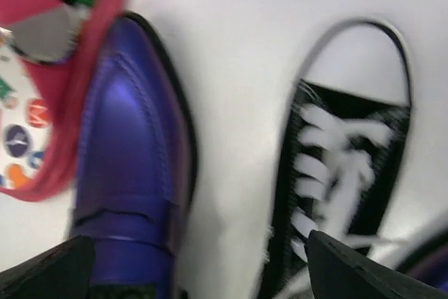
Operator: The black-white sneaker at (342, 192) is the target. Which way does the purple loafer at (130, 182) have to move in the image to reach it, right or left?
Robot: right
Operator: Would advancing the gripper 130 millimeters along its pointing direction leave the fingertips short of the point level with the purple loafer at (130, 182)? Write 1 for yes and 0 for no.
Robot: 0
